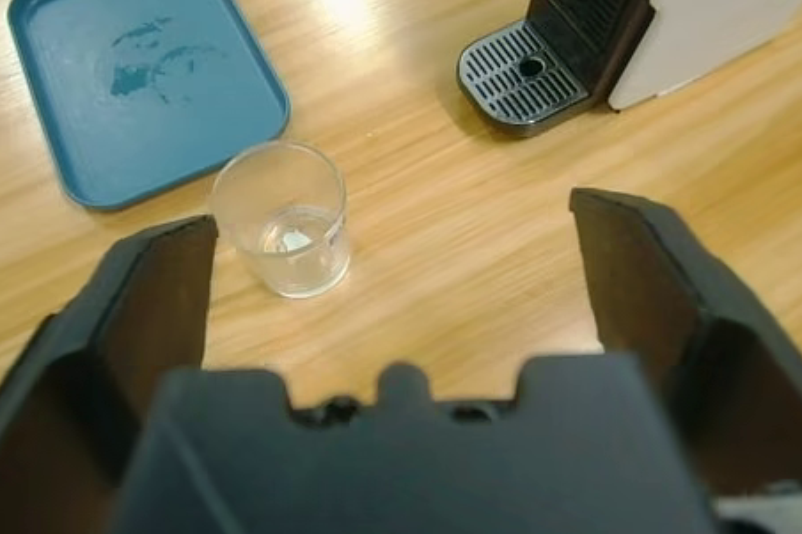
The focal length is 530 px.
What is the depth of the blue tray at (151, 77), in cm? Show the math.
Real size ≈ 17.2 cm
Edge pixels: (37, 110), (246, 27)
Apparent size = √((246 - 37)² + (110 - 27)²) = 225 px
Distance = focal length · real size / apparent size = 530 · 17.2 / 225 = 40.5 cm
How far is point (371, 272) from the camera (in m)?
0.358
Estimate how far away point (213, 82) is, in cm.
41.2
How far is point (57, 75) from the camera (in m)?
0.416
